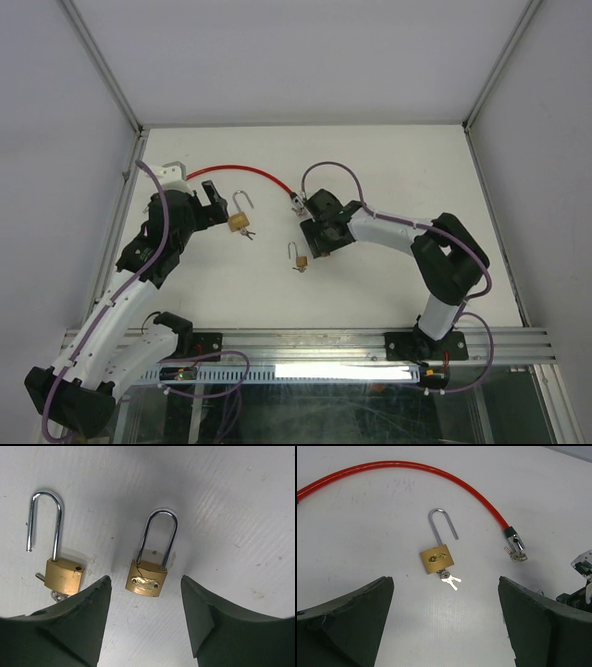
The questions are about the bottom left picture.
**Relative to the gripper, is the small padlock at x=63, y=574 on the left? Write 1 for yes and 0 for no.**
1

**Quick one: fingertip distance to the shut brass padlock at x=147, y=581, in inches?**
My estimate: 0.2 in.

